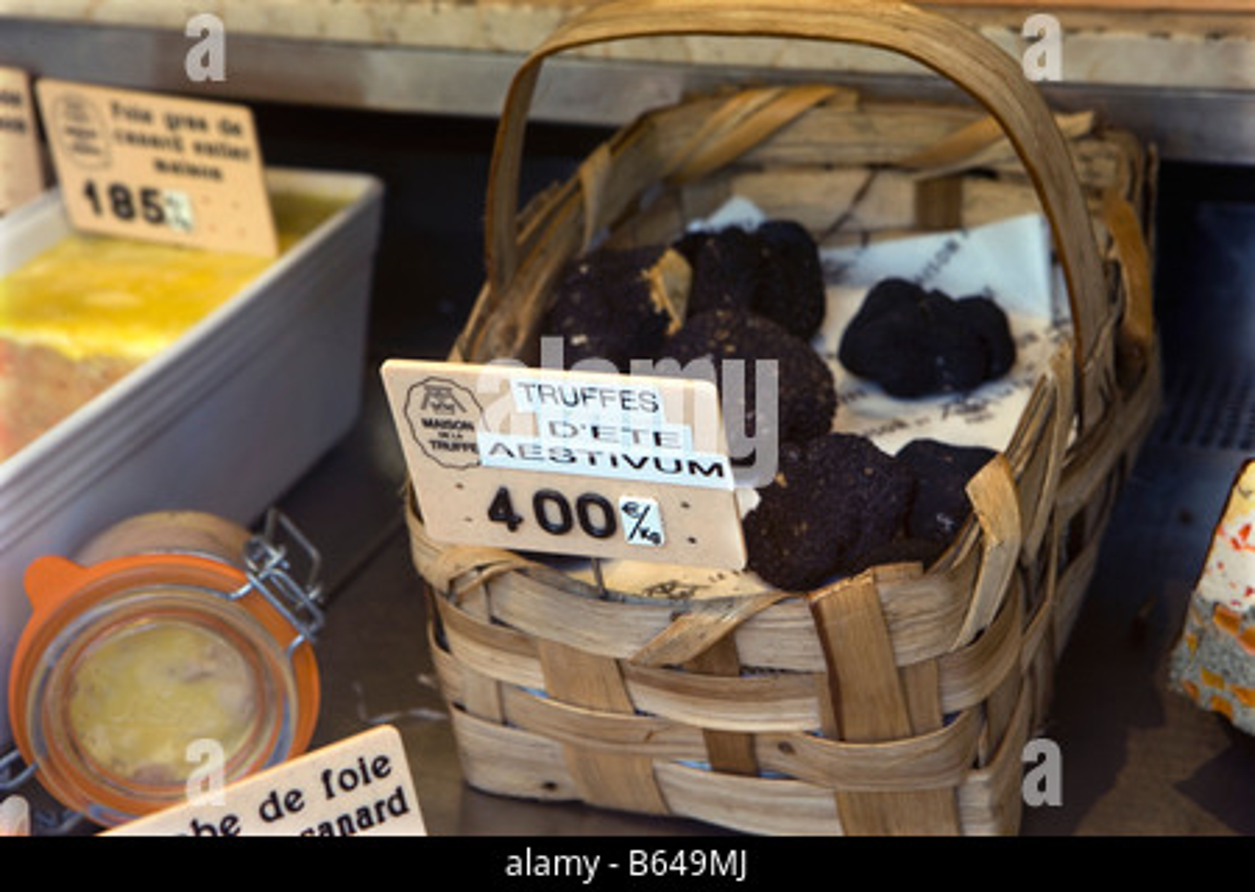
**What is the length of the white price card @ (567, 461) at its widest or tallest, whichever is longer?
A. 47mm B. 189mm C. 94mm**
C

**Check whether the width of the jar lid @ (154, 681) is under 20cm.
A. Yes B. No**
A

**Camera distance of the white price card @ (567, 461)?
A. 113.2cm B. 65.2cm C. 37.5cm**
B

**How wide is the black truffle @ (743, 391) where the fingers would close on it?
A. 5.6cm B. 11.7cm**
A

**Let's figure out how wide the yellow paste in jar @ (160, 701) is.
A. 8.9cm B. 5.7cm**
B

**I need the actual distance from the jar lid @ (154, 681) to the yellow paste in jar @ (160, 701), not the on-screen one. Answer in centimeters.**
0.6cm

